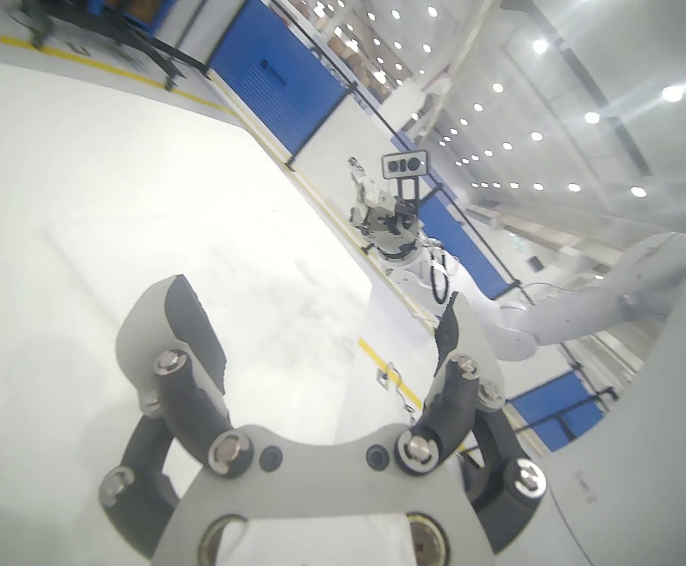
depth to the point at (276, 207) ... 0.6 m
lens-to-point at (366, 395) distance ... 1.6 m
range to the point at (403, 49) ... 4.7 m
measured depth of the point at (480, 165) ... 5.6 m
